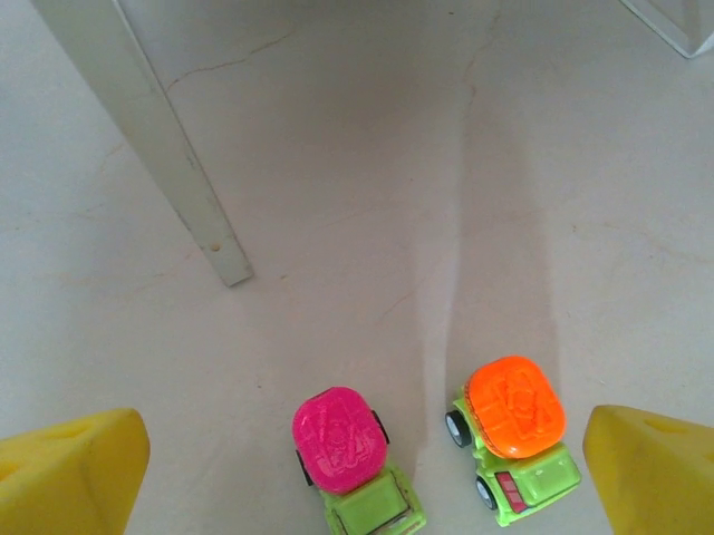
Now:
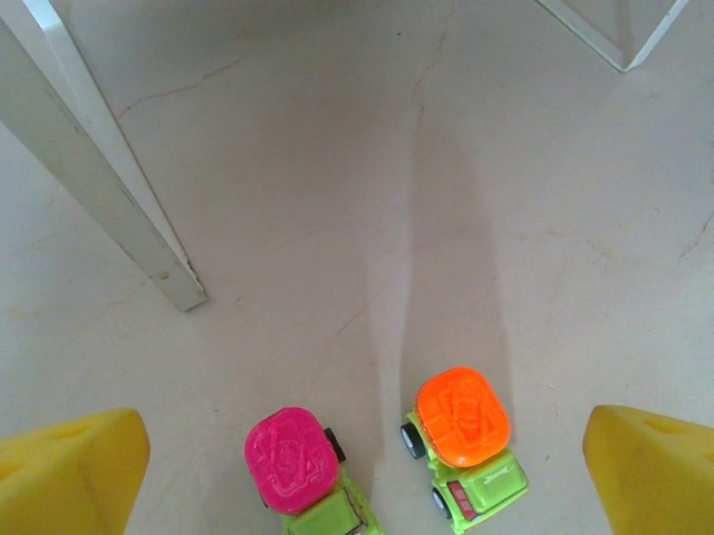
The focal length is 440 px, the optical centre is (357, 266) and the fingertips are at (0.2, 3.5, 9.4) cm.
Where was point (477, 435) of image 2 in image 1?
[532, 426]
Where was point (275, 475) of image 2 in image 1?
[323, 453]
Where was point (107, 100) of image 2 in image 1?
[156, 73]
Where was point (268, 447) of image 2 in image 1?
[317, 425]
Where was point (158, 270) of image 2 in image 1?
[211, 241]
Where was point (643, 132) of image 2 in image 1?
[708, 122]
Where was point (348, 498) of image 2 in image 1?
[396, 482]
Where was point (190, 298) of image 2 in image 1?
[237, 272]
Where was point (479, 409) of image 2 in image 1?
[534, 400]
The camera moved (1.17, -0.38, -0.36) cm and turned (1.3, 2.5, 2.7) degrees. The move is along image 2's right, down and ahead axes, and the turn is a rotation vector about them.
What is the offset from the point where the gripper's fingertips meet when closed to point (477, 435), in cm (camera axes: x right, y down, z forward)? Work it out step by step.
Match in image 1: (532, 426)
Lens distortion: small
Corrected for the turn = (532, 426) rotated by (-1.3, -2.5, -2.7) degrees = (519, 427)
Shift in x = 519 - 477 = 42 px
Pixels from centre = 519 - 357 = 162 px
Depth = (focal length × move right - pixels from centre × move ahead) / shift = (440 × 1.17 - 162 × (-0.36)) / 42 = (514.8 - (-58.32)) / 42 = 573.12 / 42 = 13.6 cm
Right of the camera = (x - centre x) × depth / focal length = (477 - 357) × 13.6 / 440 = 3.7 cm
Down from the camera = (y - centre y) × depth / focal length = (435 - 266) × 13.6 / 440 = 5.2 cm
Offset = (right, down, depth) - fingertips = (3.7, 5.2, 13.6) - (0.2, 3.5, 9.4) = (3.5, 1.7, 4.2) cm
Is that point where the fingertips would close? no
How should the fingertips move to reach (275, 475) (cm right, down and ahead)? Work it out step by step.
Match in image 1: (323, 453)
Lens distortion: small
Corrected for the turn = (323, 453) rotated by (-1.3, -2.5, -2.7) degrees = (312, 468)
Shift in x = 312 - 275 = 37 px
Pixels from centre = 312 - 357 = -45 px
Depth = (focal length × move right - pixels from centre × move ahead) / shift = (440 × 1.17 - (-45) × (-0.36)) / 37 = (514.8 - 16.2) / 37 = 498.6 / 37 = 13.5 cm
Right of the camera = (x - centre x) × depth / focal length = (275 - 357) × 13.5 / 440 = -2.5 cm
Down from the camera = (y - centre y) × depth / focal length = (475 - 266) × 13.5 / 440 = 6.4 cm
Offset = (right, down, depth) - fingertips = (-2.5, 6.4, 13.5) - (0.2, 3.5, 9.4) = (-2.7, 2.9, 4.1) cm
Is that point where the fingertips would close? no
